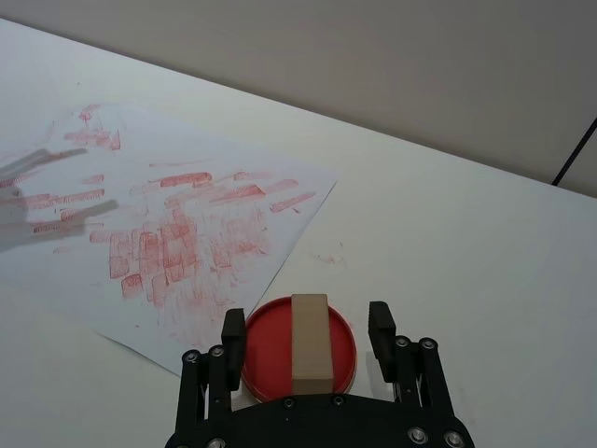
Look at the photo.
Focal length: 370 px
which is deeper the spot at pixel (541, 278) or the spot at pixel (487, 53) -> The spot at pixel (487, 53).
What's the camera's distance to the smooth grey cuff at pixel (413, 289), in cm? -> Not found.
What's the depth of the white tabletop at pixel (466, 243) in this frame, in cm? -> About 27.5 centimetres.
